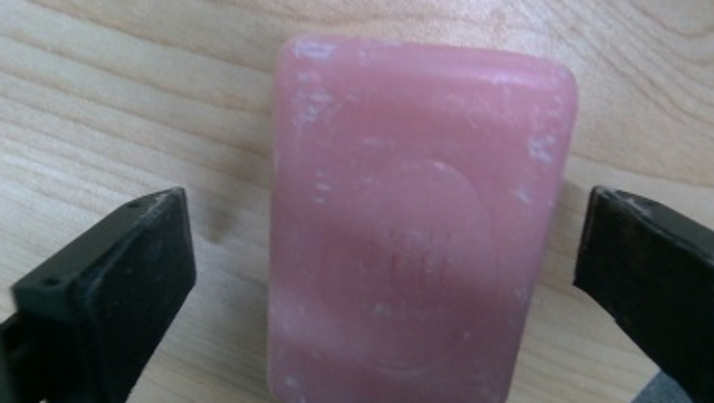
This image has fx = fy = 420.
how far away is the point at 231,123 from the camera in this shot
(Unit: m)
0.091 metres
The point at 50,83 and the point at 428,81: which one is nearer to the camera?
the point at 428,81
what is distance of the point at 488,116 to the camera
(Unit: m)
0.063 metres
depth of the point at 427,344
(Unit: m)
0.083 metres
How far is the point at 231,123 to the point at 488,116 (m)?
0.055 metres
How far from the camera would you say the point at 580,306 is (m)?
0.113 metres
Give the 3D distance separating the point at 427,344 and the point at 50,83. (Unit: m)
0.095 metres
